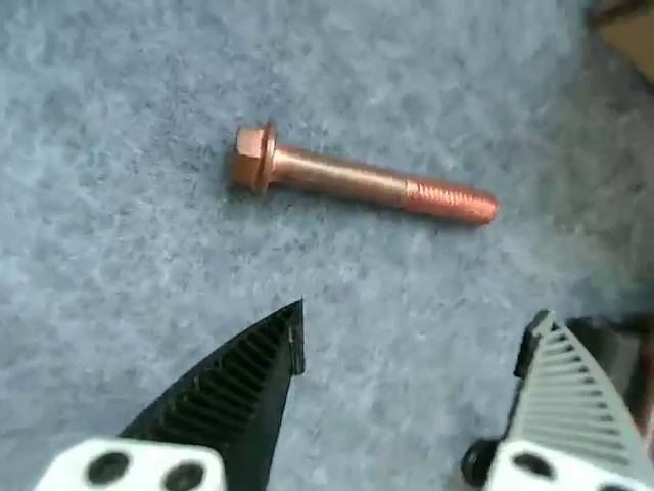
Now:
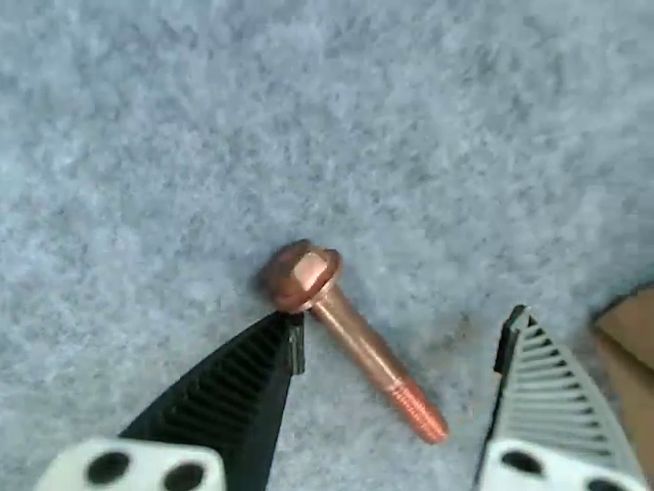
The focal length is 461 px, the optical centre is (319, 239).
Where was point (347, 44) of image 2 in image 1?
out of view
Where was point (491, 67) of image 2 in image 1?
out of view
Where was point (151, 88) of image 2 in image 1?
out of view
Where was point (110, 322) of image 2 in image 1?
[135, 200]
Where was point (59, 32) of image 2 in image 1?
out of view
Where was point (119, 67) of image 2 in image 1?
out of view
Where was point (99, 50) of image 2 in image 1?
out of view
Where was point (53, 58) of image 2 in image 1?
out of view
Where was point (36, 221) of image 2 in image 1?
[33, 120]
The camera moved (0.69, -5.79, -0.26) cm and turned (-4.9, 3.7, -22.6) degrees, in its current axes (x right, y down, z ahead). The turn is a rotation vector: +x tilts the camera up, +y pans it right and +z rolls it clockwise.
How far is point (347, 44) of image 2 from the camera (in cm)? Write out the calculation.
Match in image 1: out of view, so can't triangulate
Estimated depth: about 9.7 cm
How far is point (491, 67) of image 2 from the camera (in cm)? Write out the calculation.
Match in image 1: out of view, so can't triangulate
Estimated depth: about 10.2 cm
